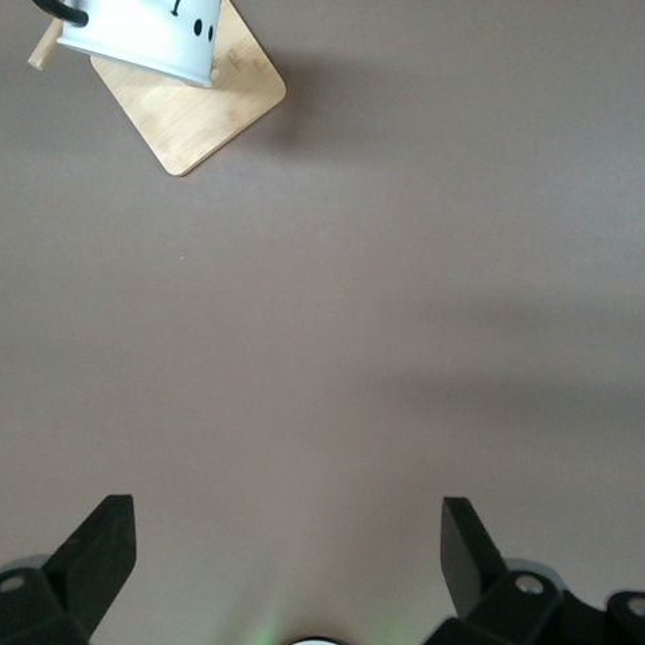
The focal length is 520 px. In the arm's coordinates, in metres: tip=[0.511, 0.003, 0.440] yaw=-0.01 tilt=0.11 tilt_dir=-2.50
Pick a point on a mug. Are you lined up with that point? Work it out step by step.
Mug: pixel (141, 34)
Where the gripper would land: (345, 323)
Gap right in the image: about -0.105 m
Gap up in the image: about 0.212 m
Image right, in the arm's axes = (cos(yaw), sin(yaw)) = (cos(-0.01), sin(-0.01)) = (1.000, -0.010)
Image up, in the arm's axes = (-sin(yaw), cos(yaw)) = (0.010, 1.000)
Move = gap right * image right + gap up * image up = -0.105 * (1.000, -0.010) + 0.212 * (0.010, 1.000) = (-0.103, 0.213) m
Target = tip + move = (0.511, 0.003) + (-0.103, 0.213) = (0.408, 0.216) m
Distance to move = sqrt((-0.103)^2 + 0.213^2) = 0.237 m
Lined up (within 0.02 m)? 0.237 >= 0.02, so no
